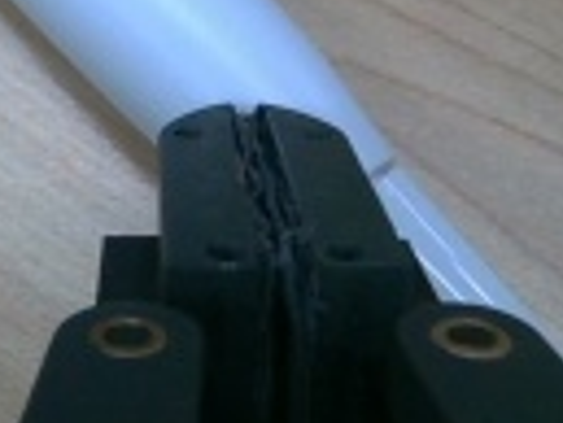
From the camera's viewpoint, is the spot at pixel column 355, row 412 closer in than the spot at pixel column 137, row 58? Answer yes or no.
Yes.

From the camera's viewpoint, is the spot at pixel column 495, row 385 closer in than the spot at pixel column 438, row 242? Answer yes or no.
Yes.

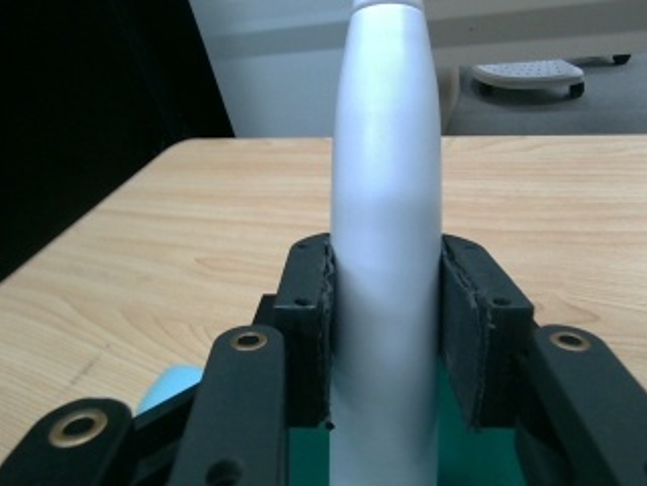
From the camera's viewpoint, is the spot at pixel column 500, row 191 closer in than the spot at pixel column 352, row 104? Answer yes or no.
No.

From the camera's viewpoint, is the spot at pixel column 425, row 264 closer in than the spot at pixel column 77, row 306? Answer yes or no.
Yes.

